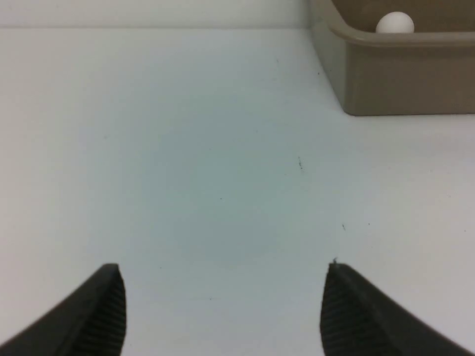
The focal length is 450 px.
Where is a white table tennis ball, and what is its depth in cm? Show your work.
Position in the image: (397, 22)
Opposite edges: (379, 22), (412, 22)
Apparent span = 412 - 379 = 33 px
Real span: about 3.5 cm
Depth = focal length * real span / apparent span = 450 * 3.5 / 33 = 47.7 cm
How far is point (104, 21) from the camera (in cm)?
55.2
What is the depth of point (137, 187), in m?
0.348
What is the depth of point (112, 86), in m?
0.457
